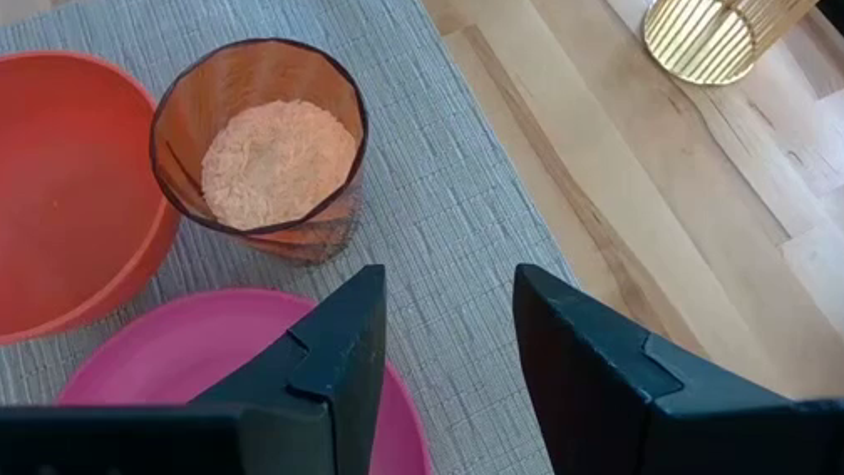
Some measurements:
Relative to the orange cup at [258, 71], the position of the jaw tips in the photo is lower.
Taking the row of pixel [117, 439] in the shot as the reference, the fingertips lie above it.
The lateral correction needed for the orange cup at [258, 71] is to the left.
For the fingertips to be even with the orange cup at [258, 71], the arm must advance 15.7 cm.
